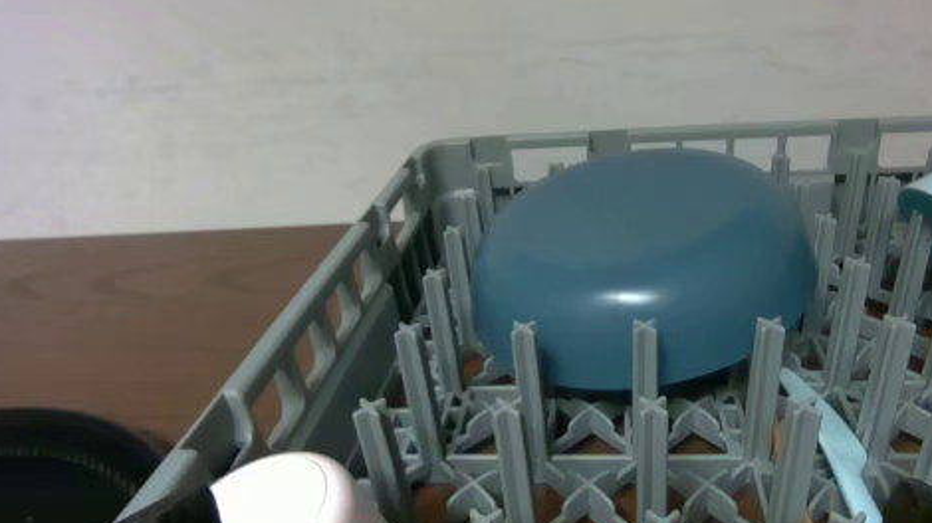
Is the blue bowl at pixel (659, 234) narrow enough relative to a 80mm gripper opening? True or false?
False

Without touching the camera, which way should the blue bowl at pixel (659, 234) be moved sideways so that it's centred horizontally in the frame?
left

